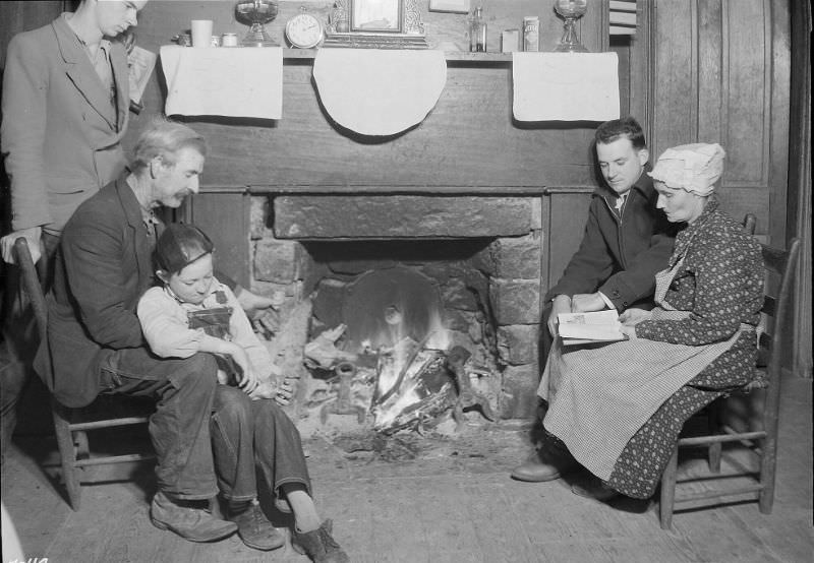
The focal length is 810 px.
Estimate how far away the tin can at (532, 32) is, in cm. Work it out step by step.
Endpoints: (531, 16), (531, 51)
Physical size: about 15.0 cm
Apparent size = 51 - 16 = 35 px
Depth = focal length * physical size / apparent size = 810 * 15.0 / 35 = 347.1 cm
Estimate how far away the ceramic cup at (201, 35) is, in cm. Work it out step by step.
Endpoints: (201, 19), (201, 47)
Physical size: about 11.3 cm
Apparent size = 47 - 19 = 28 px
Depth = focal length * physical size / apparent size = 810 * 11.3 / 28 = 326.9 cm
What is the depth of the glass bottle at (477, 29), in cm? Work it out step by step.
Endpoints: (477, 5), (477, 52)
Physical size: about 19.4 cm
Apparent size = 52 - 5 = 47 px
Depth = focal length * physical size / apparent size = 810 * 19.4 / 47 = 334.3 cm
